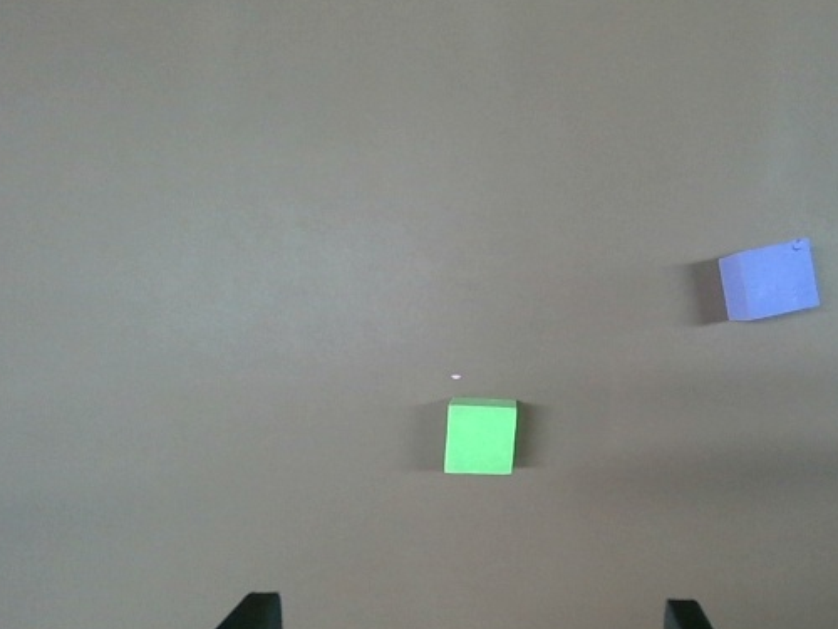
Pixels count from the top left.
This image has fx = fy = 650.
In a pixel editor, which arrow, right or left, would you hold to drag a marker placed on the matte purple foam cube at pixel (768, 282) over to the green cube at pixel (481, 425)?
left
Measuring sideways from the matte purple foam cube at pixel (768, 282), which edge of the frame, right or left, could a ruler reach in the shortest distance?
right
